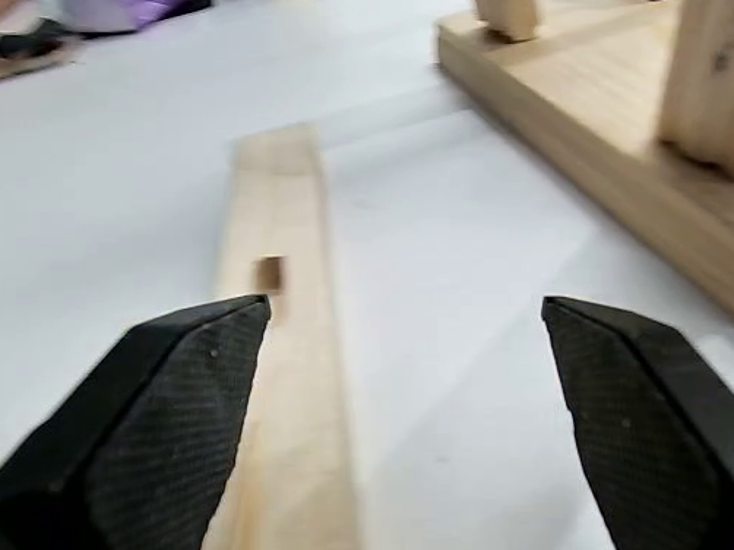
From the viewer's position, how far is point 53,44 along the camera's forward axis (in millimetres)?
421

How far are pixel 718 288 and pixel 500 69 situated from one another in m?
0.140

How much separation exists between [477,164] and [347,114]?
88mm

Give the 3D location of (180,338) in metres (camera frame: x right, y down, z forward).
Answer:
(-0.028, 0.010, 0.069)

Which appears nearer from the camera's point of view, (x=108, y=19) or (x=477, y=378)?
(x=477, y=378)

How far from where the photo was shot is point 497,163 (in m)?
0.189

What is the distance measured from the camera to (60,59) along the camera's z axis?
39.9 centimetres

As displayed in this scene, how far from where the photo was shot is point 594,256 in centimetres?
14.4

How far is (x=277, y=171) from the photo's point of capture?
0.202 meters

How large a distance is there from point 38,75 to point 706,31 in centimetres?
45.6

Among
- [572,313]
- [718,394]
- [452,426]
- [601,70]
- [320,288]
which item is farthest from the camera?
[601,70]

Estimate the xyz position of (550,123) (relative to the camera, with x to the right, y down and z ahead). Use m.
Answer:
(0.078, -0.064, 0.183)

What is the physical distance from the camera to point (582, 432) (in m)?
0.079

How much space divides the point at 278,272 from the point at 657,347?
0.118 m

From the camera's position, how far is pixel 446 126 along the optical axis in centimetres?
21.7

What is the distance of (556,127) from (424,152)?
2.27 inches

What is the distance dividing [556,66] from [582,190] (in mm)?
72

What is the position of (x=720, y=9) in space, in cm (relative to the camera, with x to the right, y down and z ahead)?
(9.4, -7.1, 11.2)

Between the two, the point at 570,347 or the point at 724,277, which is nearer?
the point at 570,347

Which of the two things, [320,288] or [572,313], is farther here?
[320,288]

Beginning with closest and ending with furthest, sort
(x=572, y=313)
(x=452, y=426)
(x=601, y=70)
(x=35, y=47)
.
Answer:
1. (x=572, y=313)
2. (x=452, y=426)
3. (x=601, y=70)
4. (x=35, y=47)

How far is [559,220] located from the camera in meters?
0.158

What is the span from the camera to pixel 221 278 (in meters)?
0.158
